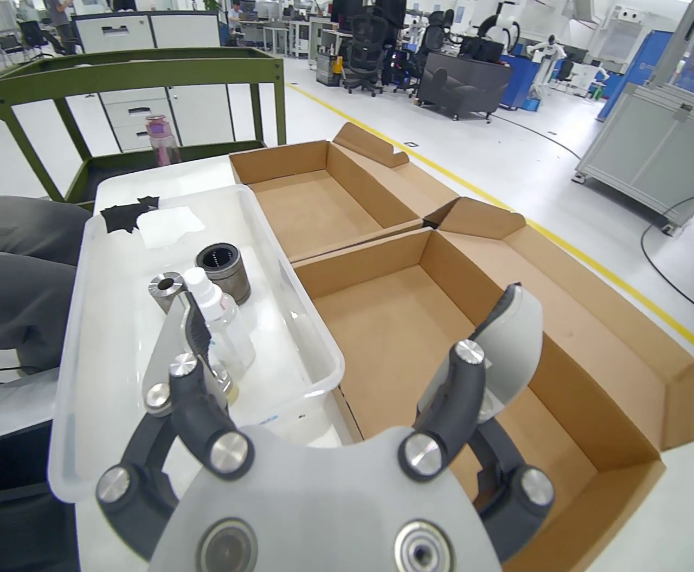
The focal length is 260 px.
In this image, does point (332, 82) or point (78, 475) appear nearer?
point (78, 475)

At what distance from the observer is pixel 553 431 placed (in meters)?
0.262

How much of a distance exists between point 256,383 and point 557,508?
1.042ft

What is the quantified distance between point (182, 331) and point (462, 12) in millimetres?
5084

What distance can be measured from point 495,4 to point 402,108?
1.578 meters

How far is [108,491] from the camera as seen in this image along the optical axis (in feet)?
0.192

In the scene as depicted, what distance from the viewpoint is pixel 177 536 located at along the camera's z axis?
0.044 m

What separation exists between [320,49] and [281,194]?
5.074m

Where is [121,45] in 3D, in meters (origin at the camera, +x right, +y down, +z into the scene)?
(-1.152, -1.215, 1.216)

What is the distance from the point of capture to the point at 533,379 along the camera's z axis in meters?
0.284

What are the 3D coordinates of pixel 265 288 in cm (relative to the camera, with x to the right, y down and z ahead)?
(-10.8, 1.7, 36.9)

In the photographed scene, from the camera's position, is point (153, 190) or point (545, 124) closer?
point (153, 190)

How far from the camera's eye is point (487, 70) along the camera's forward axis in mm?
3045

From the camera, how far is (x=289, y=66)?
496.4 centimetres

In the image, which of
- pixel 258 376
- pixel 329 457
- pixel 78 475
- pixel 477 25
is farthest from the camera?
pixel 477 25

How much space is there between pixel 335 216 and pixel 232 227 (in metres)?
0.183

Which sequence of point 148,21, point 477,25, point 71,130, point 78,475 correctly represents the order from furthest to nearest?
point 477,25
point 148,21
point 71,130
point 78,475

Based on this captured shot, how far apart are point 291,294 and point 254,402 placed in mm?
121

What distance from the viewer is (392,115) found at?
317.6 centimetres

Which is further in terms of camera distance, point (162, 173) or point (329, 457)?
point (162, 173)

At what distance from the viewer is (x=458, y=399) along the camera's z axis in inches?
2.81

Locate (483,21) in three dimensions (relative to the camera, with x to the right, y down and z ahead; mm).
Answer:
(1692, -3043, 2829)

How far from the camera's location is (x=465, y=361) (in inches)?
3.12
